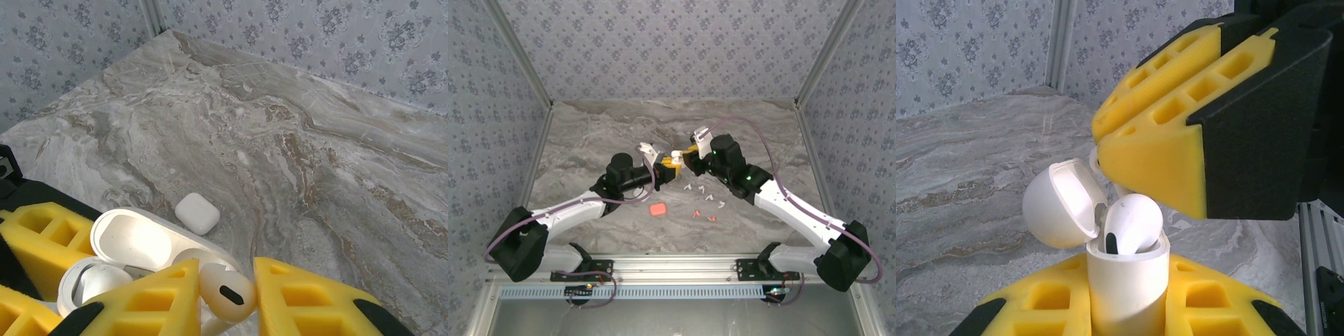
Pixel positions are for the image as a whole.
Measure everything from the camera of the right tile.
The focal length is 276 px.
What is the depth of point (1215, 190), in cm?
8.4
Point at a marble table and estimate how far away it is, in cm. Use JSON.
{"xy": [972, 153], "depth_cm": 45.4}
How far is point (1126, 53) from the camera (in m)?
0.695
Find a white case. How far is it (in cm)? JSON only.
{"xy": [1128, 283], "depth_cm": 6.1}
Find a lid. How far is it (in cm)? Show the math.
Location: (1064, 210)
Opposite edges: (1046, 170), (1082, 243)
Size in the image = sqrt((1082 - 1046)**2 + (243 - 170)**2) = 81 px
Physical size ~ 1.9 cm
Distance = focal length * physical size / size in the image = 276 * 1.9 / 81 = 6.5 cm
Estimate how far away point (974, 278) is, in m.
0.293
